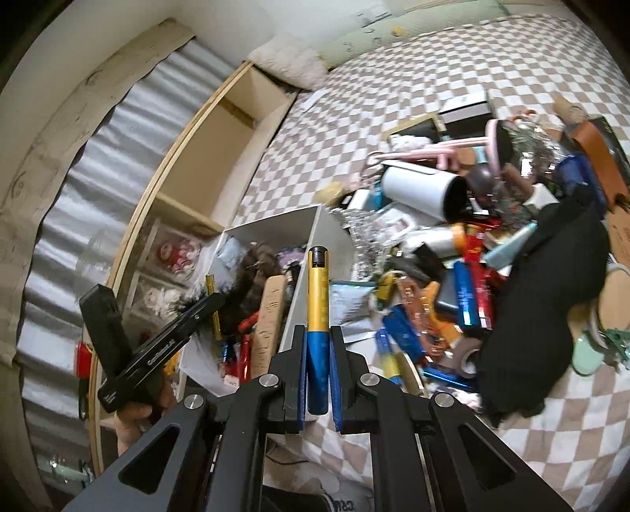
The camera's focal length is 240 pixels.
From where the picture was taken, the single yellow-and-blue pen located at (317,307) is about 11.1 cm away.
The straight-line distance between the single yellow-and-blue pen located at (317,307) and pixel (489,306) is 20.3 cm.
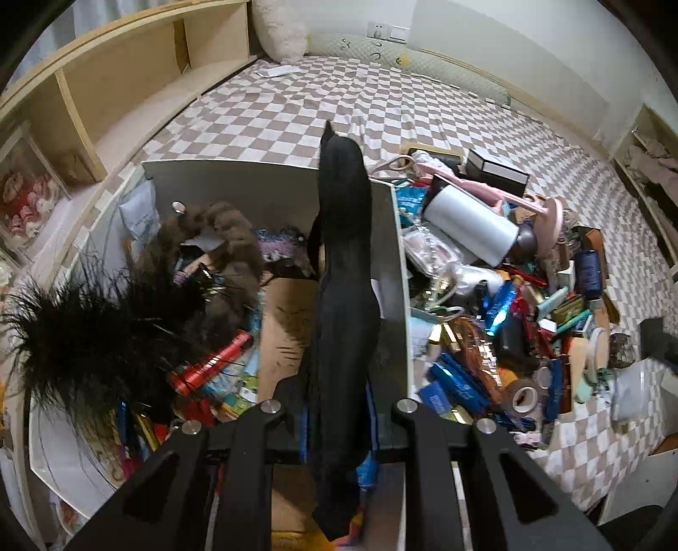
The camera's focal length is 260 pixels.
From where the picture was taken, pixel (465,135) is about 50.5 cm away.
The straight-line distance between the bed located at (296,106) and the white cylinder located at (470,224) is 45.6 cm.
